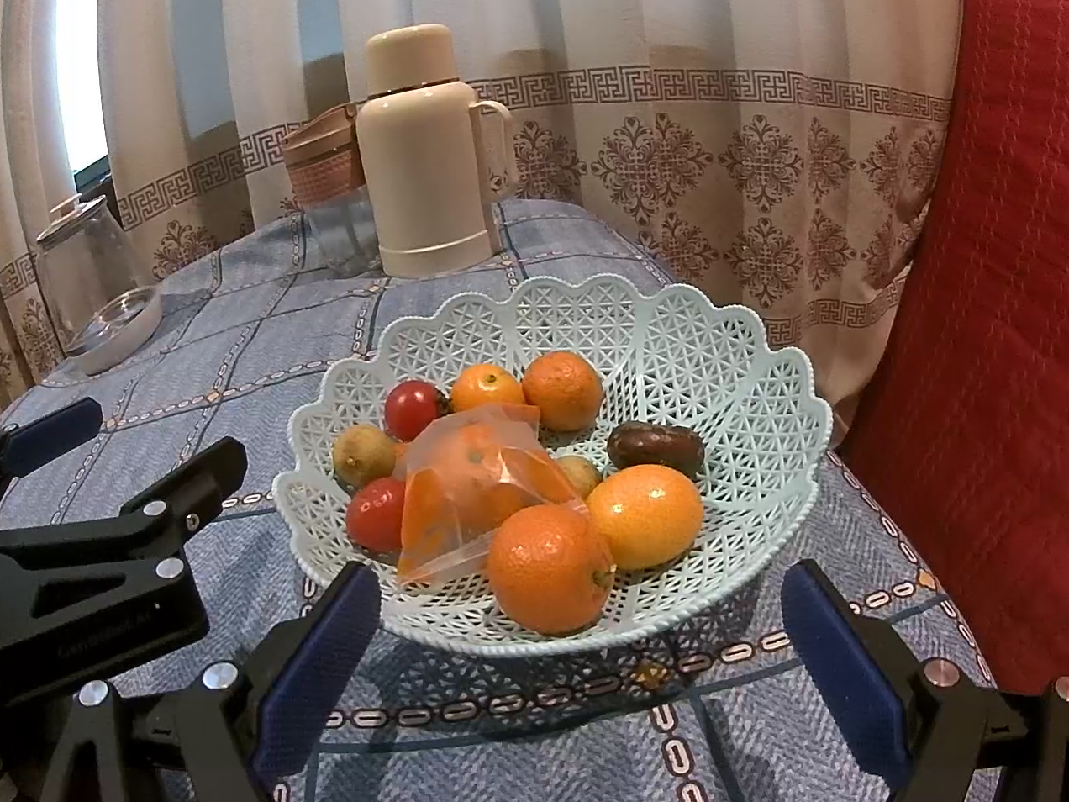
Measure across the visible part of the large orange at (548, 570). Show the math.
Actual span ≈ 3.6 cm
Edges: (495, 596), (605, 543)
Span in the image = sqrt((605 - 495)^2 + (596 - 543)^2) = 122 px
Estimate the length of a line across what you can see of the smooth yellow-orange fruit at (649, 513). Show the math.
Actual span ≈ 3.6 cm
Edges: (625, 469), (674, 558)
Span in the image = sqrt((674 - 625)^2 + (558 - 469)^2) = 102 px
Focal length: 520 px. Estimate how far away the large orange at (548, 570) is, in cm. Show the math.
Distance from the camera = focal length * actual span / span in the image = 520 * 3.6 / 122 = 15.3 cm
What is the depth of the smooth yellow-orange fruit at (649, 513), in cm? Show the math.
Distance from the camera = focal length * actual span / span in the image = 520 * 3.6 / 102 = 18.4 cm
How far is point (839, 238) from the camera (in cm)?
77.2
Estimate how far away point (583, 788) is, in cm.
12.2
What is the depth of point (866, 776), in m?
0.108
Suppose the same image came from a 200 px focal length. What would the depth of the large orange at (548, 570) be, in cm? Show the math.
Distance from the camera = focal length * actual span / span in the image = 200 * 3.6 / 122 = 5.9 cm
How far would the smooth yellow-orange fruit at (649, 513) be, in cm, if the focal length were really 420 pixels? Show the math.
Distance from the camera = focal length * actual span / span in the image = 420 * 3.6 / 102 = 14.8 cm
